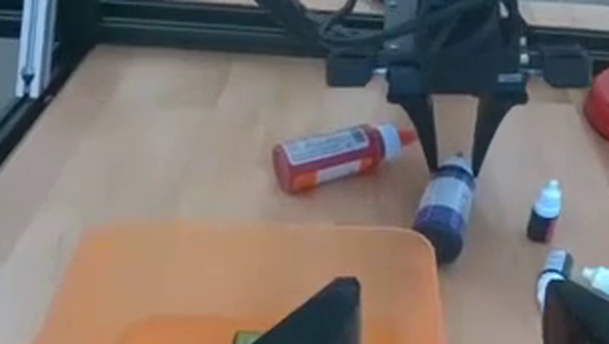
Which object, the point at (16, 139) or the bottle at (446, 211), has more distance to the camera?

The point at (16, 139) is more distant.

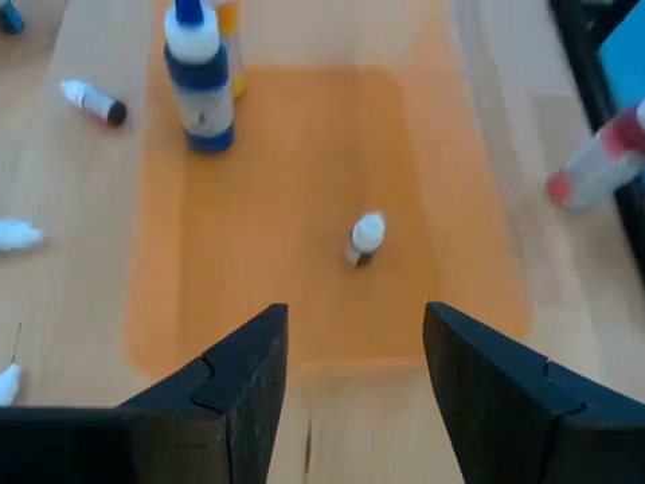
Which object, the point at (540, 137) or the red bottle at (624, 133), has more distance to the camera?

The point at (540, 137) is more distant.

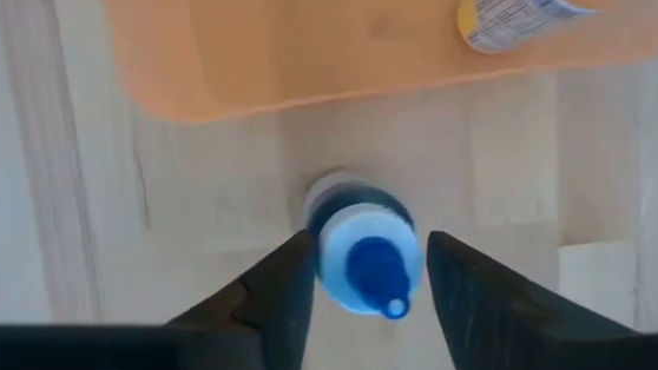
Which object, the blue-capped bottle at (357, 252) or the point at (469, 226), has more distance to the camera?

The point at (469, 226) is more distant.

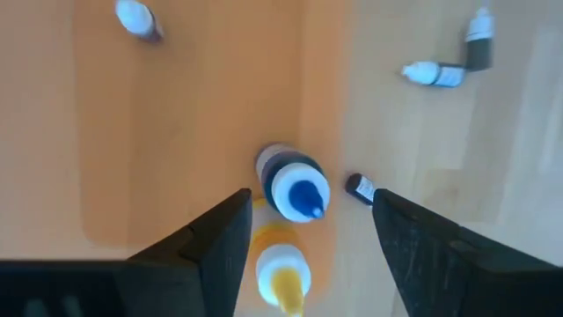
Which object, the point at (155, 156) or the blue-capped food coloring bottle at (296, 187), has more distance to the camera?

The point at (155, 156) is more distant.

